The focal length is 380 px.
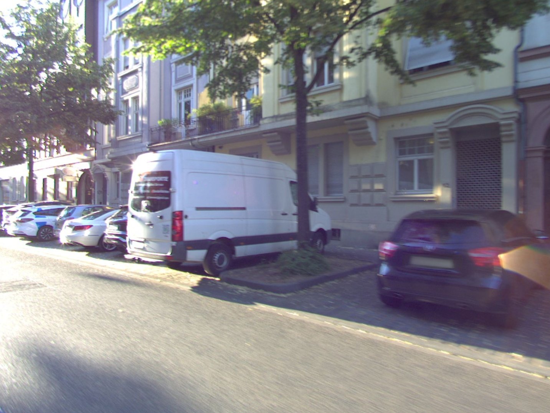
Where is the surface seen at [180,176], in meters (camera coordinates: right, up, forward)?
(-1.83, 0.56, 7.47)

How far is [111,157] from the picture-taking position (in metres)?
23.0

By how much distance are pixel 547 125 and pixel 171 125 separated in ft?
53.8

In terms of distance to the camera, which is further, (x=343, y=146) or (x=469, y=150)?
(x=343, y=146)

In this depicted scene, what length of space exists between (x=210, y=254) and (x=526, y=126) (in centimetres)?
851

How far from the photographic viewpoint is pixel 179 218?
24.0 feet

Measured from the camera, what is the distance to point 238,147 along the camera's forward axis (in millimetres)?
16936

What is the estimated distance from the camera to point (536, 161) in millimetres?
9598

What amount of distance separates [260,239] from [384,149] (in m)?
5.77

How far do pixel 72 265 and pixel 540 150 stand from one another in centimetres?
1242

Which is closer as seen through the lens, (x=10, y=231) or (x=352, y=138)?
(x=352, y=138)

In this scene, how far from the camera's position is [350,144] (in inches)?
519

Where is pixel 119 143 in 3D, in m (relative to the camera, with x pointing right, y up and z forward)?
(-9.24, 3.61, 22.70)

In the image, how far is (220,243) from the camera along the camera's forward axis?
8.47 meters

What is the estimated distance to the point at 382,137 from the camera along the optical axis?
1238cm

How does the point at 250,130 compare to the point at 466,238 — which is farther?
the point at 250,130

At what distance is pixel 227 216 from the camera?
8262mm

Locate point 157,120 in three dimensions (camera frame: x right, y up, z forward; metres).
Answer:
(-6.38, 4.54, 20.72)

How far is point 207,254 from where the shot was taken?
781cm

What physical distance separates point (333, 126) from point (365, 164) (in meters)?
1.78

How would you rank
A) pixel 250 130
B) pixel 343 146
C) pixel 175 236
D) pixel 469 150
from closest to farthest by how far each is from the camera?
1. pixel 175 236
2. pixel 469 150
3. pixel 343 146
4. pixel 250 130

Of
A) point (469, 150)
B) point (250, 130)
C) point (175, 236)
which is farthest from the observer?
point (250, 130)

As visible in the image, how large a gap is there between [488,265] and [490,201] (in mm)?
9444
